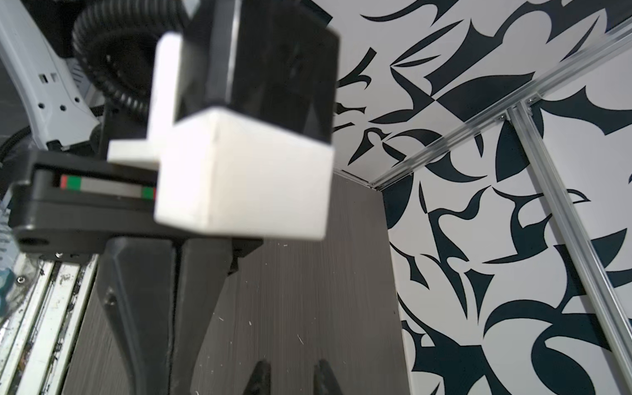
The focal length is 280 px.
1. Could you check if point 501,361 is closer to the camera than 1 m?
Yes
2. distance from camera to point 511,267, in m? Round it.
0.64
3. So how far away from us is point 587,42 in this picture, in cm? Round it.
62
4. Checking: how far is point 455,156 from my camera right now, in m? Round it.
0.82
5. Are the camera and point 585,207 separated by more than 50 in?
No
